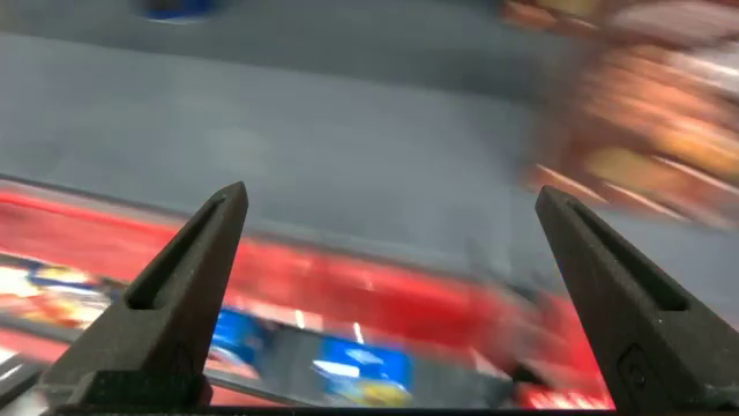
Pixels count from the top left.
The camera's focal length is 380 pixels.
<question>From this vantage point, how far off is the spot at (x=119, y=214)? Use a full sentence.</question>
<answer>The estimated depth of the spot at (x=119, y=214) from the camera is 195 millimetres.</answer>
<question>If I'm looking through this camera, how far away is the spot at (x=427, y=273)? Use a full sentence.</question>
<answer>The distance from the camera to the spot at (x=427, y=273) is 179 millimetres.</answer>
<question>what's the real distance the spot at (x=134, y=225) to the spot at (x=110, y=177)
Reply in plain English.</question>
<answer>Straight-line distance, the spot at (x=134, y=225) to the spot at (x=110, y=177): 32 millimetres.</answer>
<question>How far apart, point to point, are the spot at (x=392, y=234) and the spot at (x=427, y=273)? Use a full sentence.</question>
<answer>A straight line from the spot at (x=392, y=234) to the spot at (x=427, y=273) would be 25 millimetres long.</answer>
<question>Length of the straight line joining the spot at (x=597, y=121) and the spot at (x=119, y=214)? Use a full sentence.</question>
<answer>The actual distance between the spot at (x=597, y=121) and the spot at (x=119, y=214) is close to 243 millimetres.</answer>
